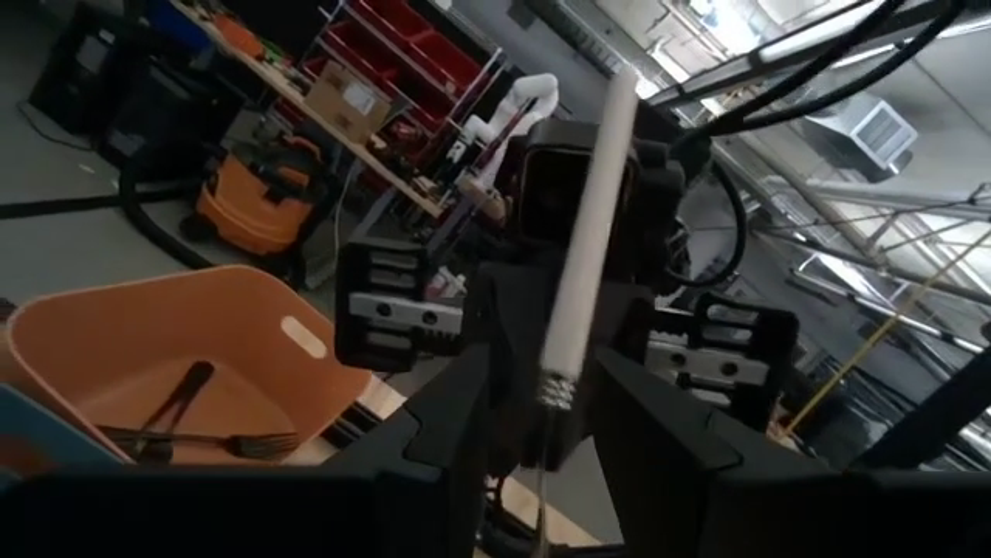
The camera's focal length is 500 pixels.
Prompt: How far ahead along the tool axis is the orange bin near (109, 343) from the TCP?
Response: 26.4 cm

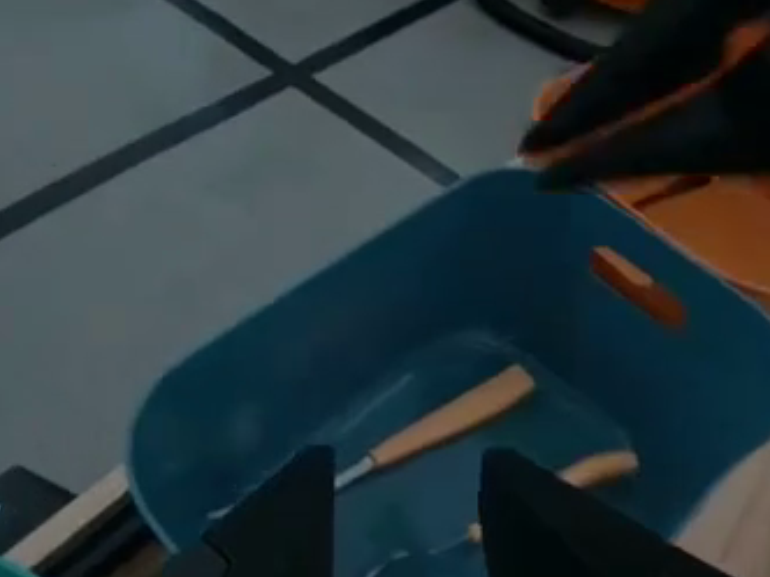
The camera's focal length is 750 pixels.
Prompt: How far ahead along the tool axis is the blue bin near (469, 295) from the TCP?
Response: 32.6 cm

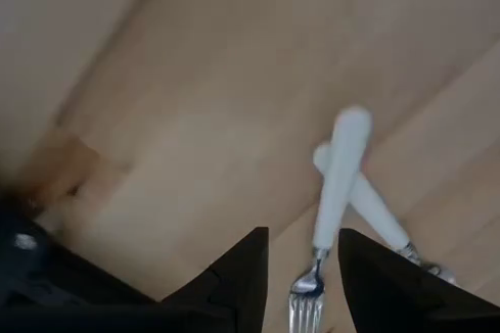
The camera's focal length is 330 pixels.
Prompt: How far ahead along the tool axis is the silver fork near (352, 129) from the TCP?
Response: 8.4 cm

